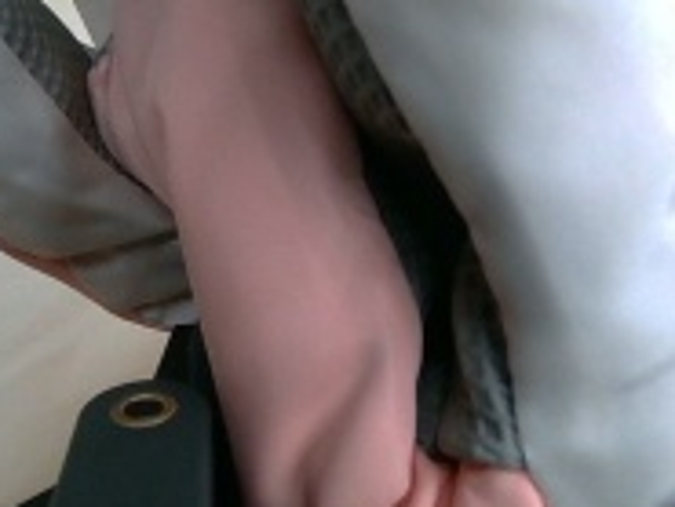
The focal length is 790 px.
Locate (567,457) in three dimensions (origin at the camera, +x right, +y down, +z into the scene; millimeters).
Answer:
(19, 17, 66)

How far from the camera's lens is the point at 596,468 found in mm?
66

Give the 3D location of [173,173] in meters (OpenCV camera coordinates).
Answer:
(-0.015, -0.007, 0.070)

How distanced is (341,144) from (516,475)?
0.032m

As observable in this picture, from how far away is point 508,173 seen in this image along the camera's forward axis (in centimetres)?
5.9

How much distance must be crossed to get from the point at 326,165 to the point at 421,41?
1.5 cm

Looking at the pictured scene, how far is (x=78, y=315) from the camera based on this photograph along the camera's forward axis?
224 mm

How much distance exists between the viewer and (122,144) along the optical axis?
8.0 centimetres

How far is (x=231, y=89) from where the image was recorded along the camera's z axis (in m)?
0.067

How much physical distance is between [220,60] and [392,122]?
1.6 cm

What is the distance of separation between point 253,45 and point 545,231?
2.9 centimetres

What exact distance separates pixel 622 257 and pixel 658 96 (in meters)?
0.012

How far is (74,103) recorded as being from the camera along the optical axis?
84 mm

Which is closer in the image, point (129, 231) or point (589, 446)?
point (589, 446)

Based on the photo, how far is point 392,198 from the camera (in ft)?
0.236

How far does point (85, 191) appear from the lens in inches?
3.46

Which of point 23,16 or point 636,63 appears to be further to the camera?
point 23,16

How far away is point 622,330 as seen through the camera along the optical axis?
0.207 ft

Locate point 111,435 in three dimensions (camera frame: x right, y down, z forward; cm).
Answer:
(-1.9, 1.6, 6.8)

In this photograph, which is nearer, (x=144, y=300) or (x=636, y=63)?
(x=636, y=63)

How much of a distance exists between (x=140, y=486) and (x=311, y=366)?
0.017 m
